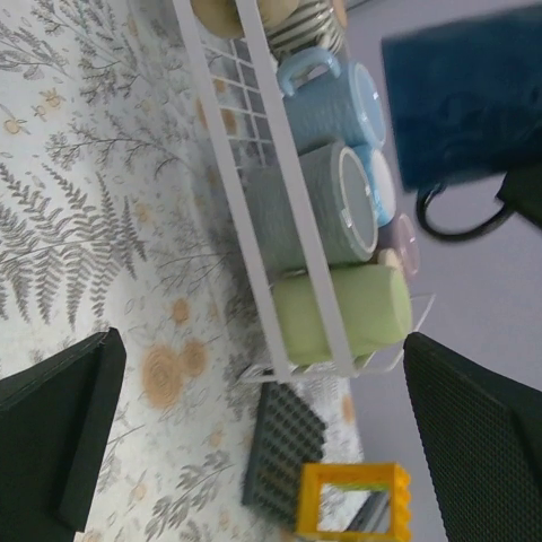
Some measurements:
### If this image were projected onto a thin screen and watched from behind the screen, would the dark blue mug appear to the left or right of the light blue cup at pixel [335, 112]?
Left.

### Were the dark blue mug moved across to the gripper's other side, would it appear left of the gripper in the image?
Yes.

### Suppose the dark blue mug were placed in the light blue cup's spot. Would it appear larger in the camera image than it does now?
No.

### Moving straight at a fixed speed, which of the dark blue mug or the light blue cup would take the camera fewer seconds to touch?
The dark blue mug.

